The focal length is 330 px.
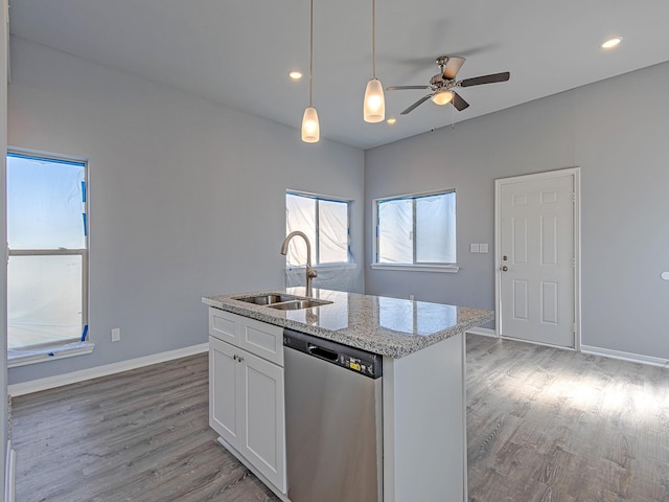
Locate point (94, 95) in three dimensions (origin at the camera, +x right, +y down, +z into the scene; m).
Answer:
(-2.25, -1.46, 3.08)

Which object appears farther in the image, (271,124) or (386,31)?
(271,124)

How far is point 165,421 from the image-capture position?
2.28 meters

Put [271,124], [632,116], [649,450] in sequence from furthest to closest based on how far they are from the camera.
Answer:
[271,124] → [632,116] → [649,450]

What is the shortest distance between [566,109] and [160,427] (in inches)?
196

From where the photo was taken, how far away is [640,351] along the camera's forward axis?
3334 millimetres

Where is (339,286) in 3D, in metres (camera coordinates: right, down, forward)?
(0.08, 0.59, 5.56)

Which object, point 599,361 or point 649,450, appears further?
point 599,361

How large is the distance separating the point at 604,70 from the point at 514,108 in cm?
95

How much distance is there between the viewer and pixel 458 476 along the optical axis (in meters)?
1.43

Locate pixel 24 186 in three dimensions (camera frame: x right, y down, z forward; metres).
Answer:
(-2.66, -0.55, 2.82)

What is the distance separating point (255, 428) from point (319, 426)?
0.53 meters

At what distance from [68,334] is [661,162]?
590 centimetres

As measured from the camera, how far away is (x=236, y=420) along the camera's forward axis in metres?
1.79

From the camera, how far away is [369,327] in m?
1.30

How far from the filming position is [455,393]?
1.42m

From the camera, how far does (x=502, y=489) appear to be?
165cm

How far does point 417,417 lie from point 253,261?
3424 mm

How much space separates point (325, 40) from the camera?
9.13 feet

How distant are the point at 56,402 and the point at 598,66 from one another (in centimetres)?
565

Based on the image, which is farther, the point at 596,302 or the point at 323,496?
the point at 596,302

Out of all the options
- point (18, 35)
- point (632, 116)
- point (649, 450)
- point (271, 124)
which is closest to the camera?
point (649, 450)

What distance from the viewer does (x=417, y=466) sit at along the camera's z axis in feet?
3.90
